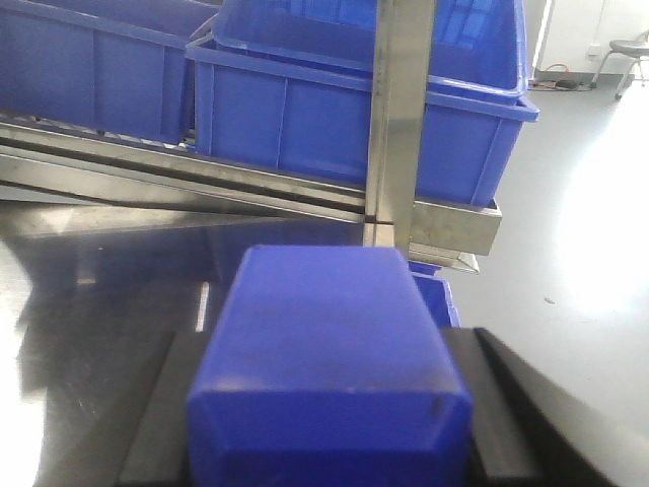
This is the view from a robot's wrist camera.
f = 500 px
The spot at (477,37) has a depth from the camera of 0.92 meters.
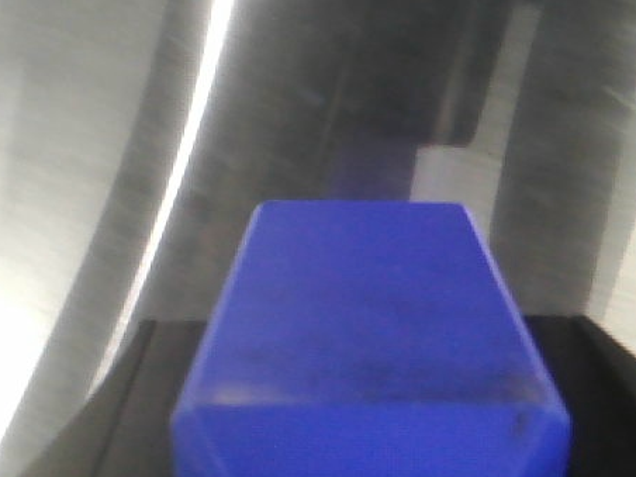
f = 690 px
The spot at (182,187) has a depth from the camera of 0.21 meters.
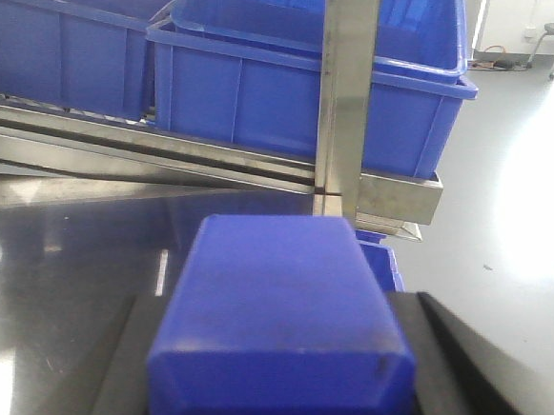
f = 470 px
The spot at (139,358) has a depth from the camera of 0.09 meters.
